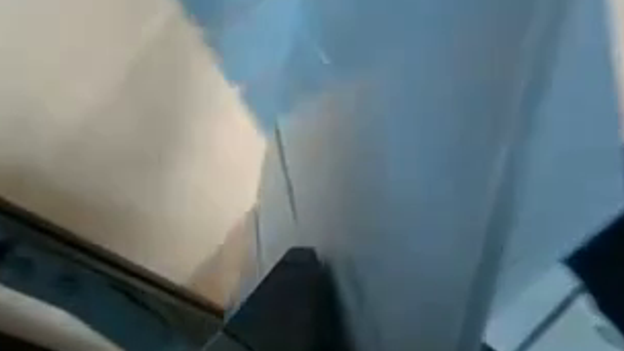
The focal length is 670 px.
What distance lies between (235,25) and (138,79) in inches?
1.66

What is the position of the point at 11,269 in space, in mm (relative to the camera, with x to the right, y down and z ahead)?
(-110, 35, 236)

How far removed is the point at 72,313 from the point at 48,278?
0.76 inches

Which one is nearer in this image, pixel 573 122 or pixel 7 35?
pixel 7 35

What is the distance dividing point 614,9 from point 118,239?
276mm

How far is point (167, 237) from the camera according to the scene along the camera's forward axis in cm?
29.2

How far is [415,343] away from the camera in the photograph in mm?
67

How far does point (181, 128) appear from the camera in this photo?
0.27m

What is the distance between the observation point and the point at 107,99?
0.800 feet

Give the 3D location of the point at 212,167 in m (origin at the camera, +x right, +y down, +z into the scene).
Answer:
(-0.043, -0.004, 0.284)

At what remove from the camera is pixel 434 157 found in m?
0.07

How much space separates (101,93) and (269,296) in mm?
178

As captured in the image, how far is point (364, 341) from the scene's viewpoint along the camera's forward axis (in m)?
0.08

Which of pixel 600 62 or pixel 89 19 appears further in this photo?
pixel 600 62

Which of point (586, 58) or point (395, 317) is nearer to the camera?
point (395, 317)

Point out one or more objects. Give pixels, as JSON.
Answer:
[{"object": "grey panel", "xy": [423, 52]}]

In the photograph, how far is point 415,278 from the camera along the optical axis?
71 millimetres

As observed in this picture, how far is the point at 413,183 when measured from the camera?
0.08m
